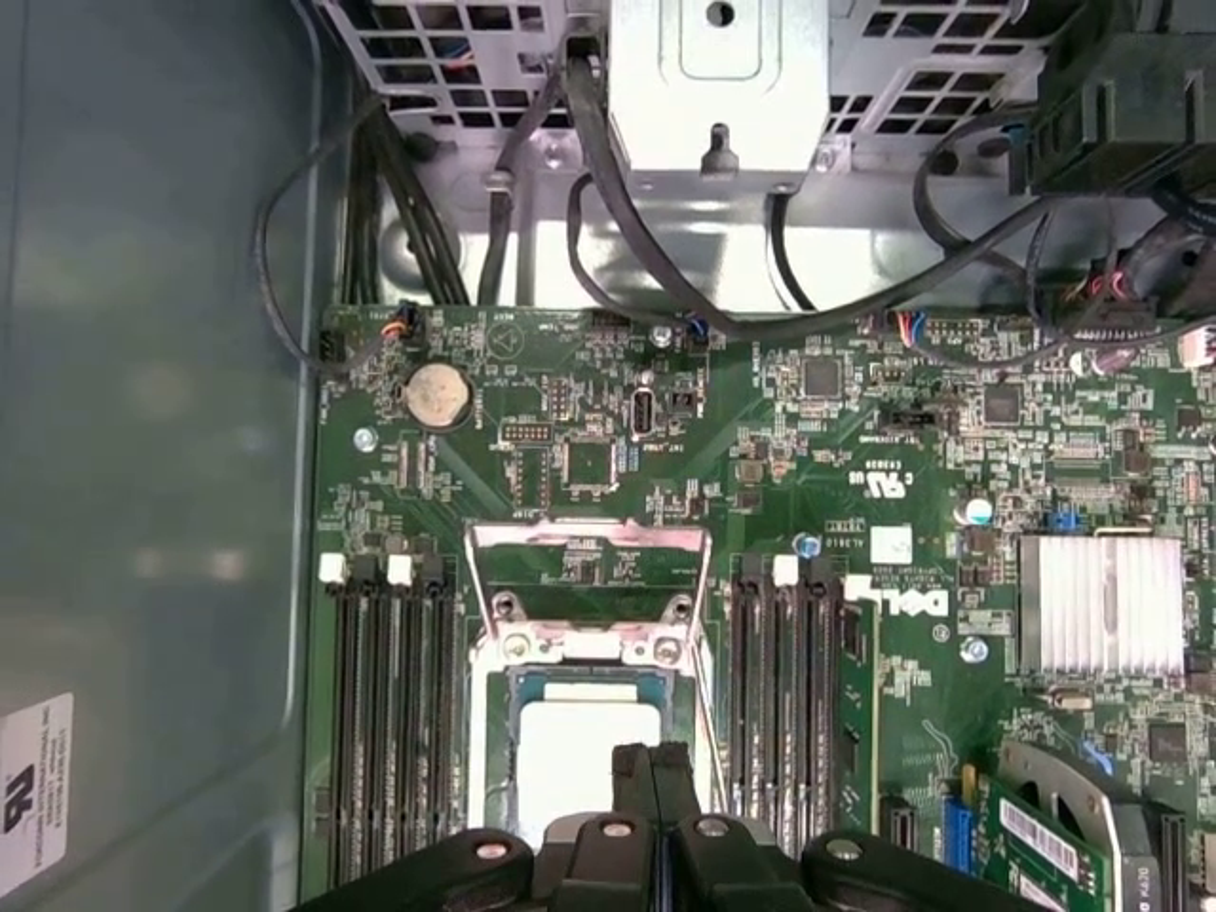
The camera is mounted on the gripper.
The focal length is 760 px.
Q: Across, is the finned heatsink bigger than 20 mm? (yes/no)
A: yes
